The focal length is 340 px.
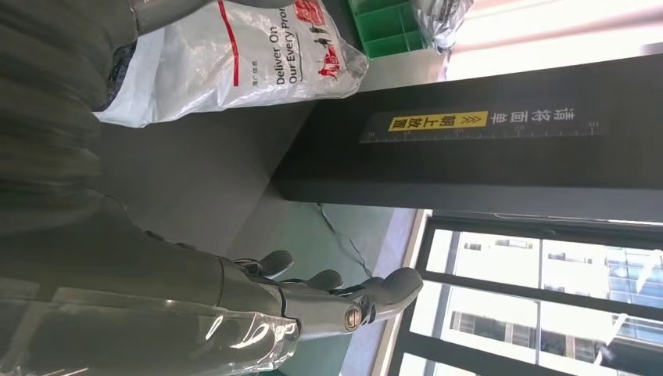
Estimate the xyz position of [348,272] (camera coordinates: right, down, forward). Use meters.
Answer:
(0.028, 0.128, 0.536)

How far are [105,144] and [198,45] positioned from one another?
8.3 cm

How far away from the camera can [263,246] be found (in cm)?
33.8

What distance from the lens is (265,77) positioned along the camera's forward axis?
0.773 feet

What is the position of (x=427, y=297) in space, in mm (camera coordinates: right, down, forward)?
(732, 790, 2536)

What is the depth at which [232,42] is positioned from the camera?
21.6 centimetres

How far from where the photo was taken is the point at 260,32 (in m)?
0.233

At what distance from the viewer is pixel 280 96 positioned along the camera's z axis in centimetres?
25.7

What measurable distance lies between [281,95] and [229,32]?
2.24 inches

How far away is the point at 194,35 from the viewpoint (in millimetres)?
197

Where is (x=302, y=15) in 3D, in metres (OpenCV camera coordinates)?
(-0.022, -0.139, 0.263)

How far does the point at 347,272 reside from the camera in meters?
0.535

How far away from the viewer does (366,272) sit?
1.966ft

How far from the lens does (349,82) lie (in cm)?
30.0
